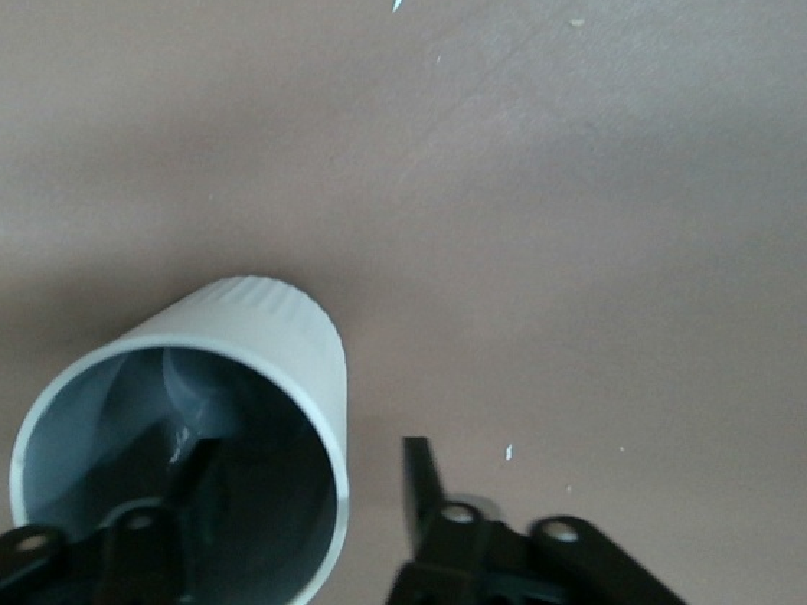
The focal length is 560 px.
* **Vertical fingertip aim correction toward the cup near (261, 344) (wrist cam):** up
* **sideways offset of the cup near (261, 344) from fingertips (cm):** left by 1.2
